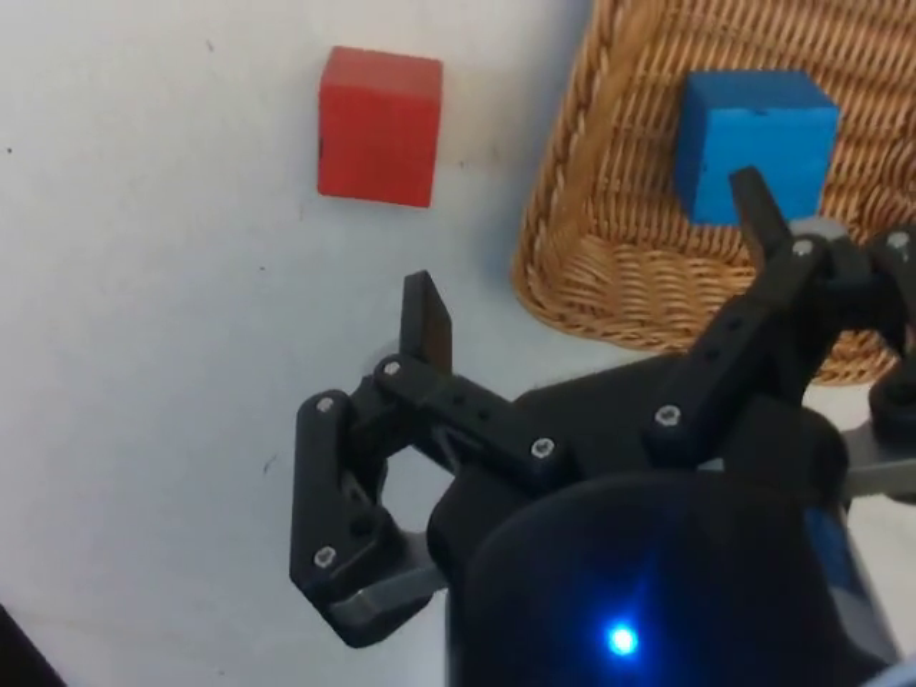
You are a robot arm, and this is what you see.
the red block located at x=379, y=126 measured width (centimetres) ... 5
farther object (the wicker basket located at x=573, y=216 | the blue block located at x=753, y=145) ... wicker basket
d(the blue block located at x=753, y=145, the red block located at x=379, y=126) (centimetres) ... 15
